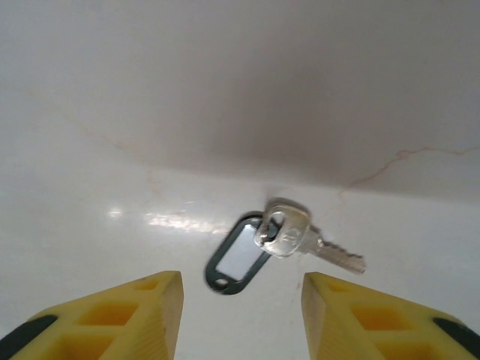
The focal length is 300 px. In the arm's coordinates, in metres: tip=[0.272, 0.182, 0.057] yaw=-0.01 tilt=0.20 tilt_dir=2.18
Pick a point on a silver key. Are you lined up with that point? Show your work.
Silver key: pixel (297, 235)
Going straight down, the gripper lands at: (253, 224)
Offset right in the image ≈ 0.020 m
Offset up in the image ≈ -0.005 m
Image right, in the arm's axes = (cos(yaw), sin(yaw)) = (cos(-0.01), sin(-0.01)) = (1.000, -0.010)
Image up, in the arm's axes = (-sin(yaw), cos(yaw)) = (0.010, 1.000)
Move = offset right × image right + offset up × image up = 0.020 × (1.000, -0.010) + (-0.005) × (0.010, 1.000) = (0.020, -0.005) m
Goal = tip + move = (0.272, 0.182) + (0.020, -0.005) = (0.292, 0.177) m
Length of the move = √(0.020² + (-0.005)²) = 0.021 m
Lined up (within 0.02 m)? 0.021 ≥ 0.02, so no
